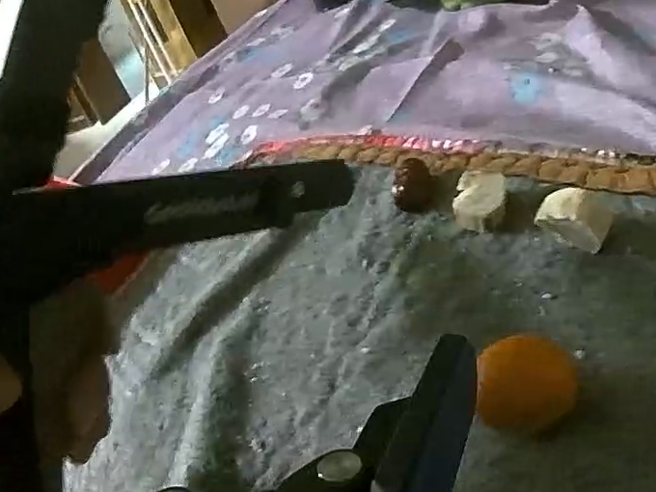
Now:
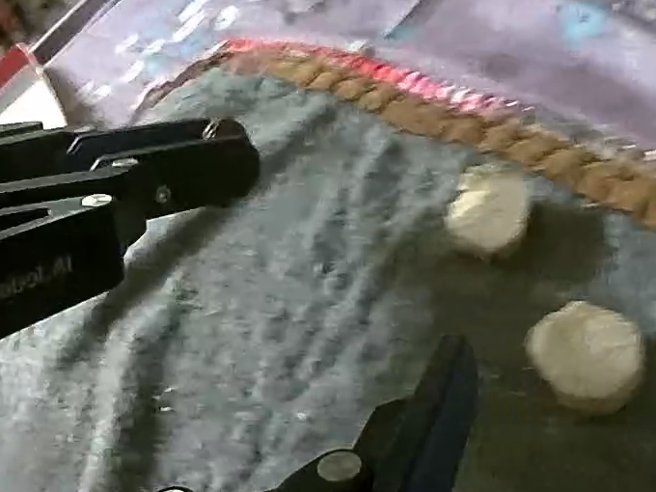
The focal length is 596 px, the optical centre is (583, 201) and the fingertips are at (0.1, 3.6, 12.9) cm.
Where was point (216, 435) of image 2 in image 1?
[298, 383]
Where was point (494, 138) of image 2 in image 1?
[476, 162]
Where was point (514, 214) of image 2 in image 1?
[497, 194]
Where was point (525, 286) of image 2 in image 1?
[510, 240]
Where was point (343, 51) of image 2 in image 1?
[356, 135]
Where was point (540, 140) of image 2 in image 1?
[508, 156]
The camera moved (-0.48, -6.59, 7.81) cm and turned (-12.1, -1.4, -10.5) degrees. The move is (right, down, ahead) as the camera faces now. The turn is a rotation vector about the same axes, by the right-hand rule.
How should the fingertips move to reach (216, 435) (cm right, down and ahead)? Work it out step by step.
Match in image 1: (298, 383)
Lens distortion: too large to triangulate
Estimated depth ≈ 14.7 cm
Right of the camera ≈ -11.2 cm
Down from the camera ≈ 7.2 cm
Offset = (right, down, depth) − fingertips = (-11.2, 7.2, 14.7) − (0.1, 3.6, 12.9) = (-11.3, 3.6, 1.8) cm
Would the fingertips close on that exact spot? no
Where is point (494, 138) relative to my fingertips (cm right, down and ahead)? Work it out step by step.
Match in image 1: (476, 162)
Lens distortion: small
Without the rotation = (476, 162) rotated by (12.1, 1.4, 10.5) degrees = (508, 14)
Shift in y = 14 − 138 = -124 px
Pixels from centre = 14 − 201 = -187 px
Depth = (focal length × move down − pixels from centre × move ahead) / shift = (596 × (-6.59) − (-187) × 7.81) / (-124) = (-3927.64 − (-1460.47)) / (-124) = -2467.17 / (-124) = 19.9 cm
Right of the camera = (x − centre x) × depth / focal length = (494 − 583) × 19.9 / 596 = -3.0 cm
Down from the camera = (y − centre y) × depth / focal length = (138 − 201) × 19.9 / 596 = -2.1 cm
Offset = (right, down, depth) − fingertips = (-3.0, -2.1, 19.9) − (0.1, 3.6, 12.9) = (-3.1, -5.7, 7.0) cm
Would the fingertips close on that exact spot? no
